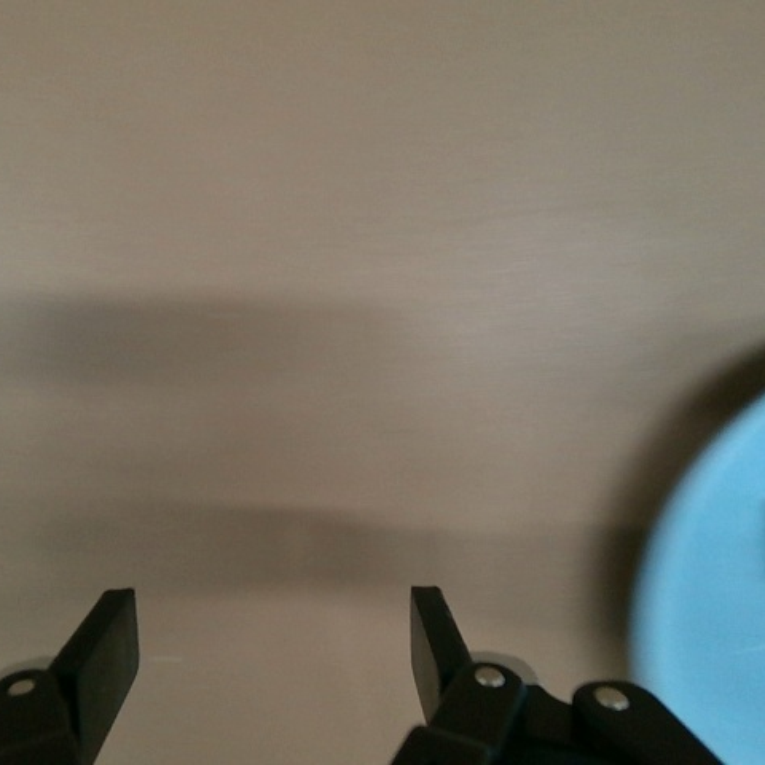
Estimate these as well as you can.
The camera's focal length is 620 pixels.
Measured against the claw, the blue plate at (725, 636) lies right.
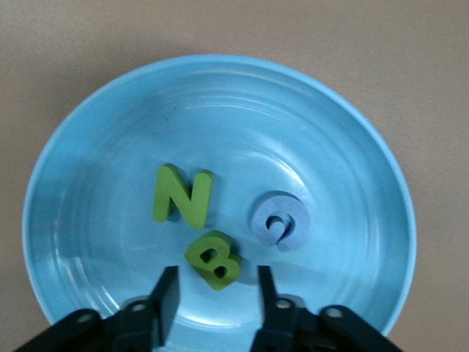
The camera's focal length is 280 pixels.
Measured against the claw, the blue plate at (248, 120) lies right.
